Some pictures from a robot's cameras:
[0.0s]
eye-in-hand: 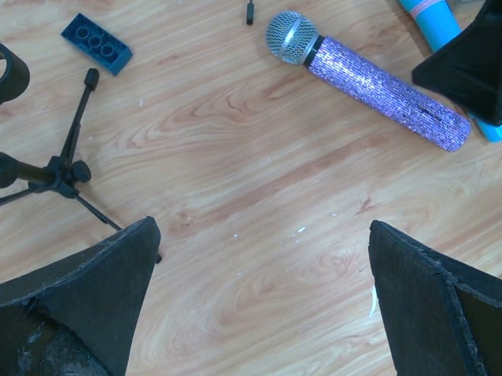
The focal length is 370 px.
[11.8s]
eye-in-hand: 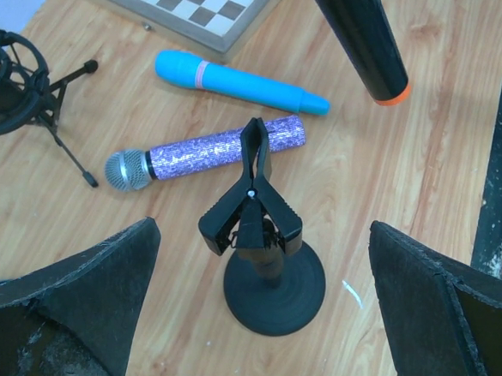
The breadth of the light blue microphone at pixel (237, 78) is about three centimetres.
